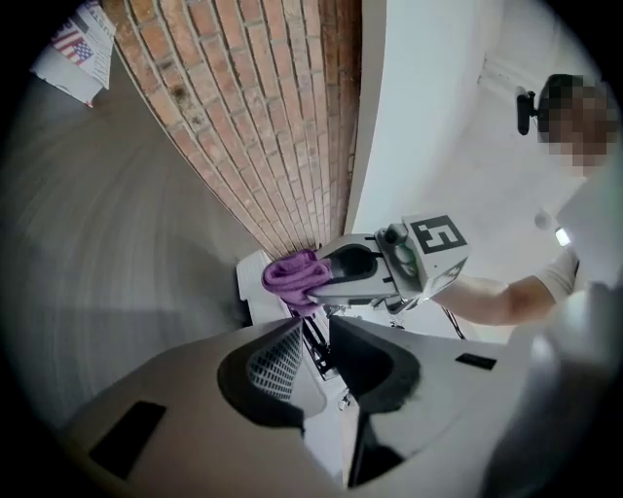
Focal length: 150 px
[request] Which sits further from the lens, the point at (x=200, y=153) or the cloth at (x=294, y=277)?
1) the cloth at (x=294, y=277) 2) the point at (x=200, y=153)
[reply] 2) the point at (x=200, y=153)
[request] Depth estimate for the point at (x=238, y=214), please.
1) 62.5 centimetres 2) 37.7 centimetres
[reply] 1) 62.5 centimetres
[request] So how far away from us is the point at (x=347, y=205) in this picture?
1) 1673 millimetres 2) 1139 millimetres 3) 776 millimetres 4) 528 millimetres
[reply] 2) 1139 millimetres
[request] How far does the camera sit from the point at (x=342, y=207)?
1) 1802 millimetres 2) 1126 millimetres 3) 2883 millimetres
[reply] 2) 1126 millimetres
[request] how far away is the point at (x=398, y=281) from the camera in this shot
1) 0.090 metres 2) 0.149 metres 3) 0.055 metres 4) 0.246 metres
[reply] 2) 0.149 metres
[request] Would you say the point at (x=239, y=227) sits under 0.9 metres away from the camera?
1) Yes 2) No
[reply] 1) Yes
